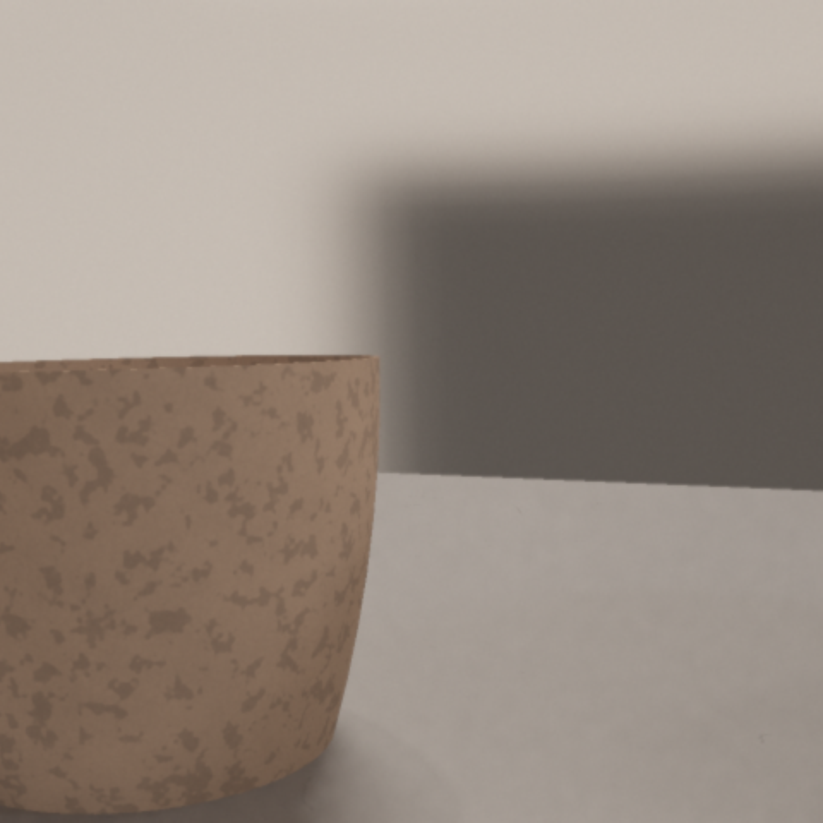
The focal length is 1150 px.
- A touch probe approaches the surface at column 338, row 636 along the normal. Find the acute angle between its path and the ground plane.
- 11°
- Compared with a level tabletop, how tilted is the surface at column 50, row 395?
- 89°
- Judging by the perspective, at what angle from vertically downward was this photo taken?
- 86°
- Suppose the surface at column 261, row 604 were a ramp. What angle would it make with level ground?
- 82°
